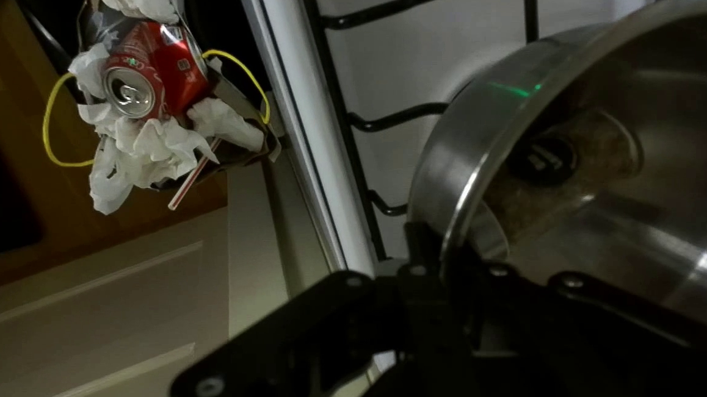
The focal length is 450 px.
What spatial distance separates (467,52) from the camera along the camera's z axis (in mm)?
299

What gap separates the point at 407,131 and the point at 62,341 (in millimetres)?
950

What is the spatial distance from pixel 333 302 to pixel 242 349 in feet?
0.08

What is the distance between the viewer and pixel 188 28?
48.2cm

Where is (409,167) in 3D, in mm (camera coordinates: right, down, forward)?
(40, -22, 320)

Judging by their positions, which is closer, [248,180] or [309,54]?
[309,54]

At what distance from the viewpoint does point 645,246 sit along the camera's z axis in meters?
0.22

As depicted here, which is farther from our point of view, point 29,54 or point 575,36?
point 29,54

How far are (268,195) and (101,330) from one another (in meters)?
0.44

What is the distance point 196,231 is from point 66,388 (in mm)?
474

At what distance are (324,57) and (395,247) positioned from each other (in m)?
0.15

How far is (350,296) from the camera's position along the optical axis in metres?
0.11

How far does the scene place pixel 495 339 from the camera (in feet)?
0.36

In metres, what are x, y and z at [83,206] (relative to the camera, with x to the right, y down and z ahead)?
(-0.724, 0.021, 1.191)

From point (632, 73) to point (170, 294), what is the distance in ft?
3.15

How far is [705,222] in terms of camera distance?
0.680 feet

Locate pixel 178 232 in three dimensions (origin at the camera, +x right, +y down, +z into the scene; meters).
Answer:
(-0.476, 0.092, 1.211)

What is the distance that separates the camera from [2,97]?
40.60 inches

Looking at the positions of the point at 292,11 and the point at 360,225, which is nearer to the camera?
the point at 292,11

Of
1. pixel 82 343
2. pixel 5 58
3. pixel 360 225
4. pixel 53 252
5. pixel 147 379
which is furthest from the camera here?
pixel 53 252

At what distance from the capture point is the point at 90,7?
17.85 inches

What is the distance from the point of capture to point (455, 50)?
29.6 centimetres

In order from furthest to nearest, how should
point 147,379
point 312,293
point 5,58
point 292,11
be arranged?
point 5,58, point 147,379, point 292,11, point 312,293
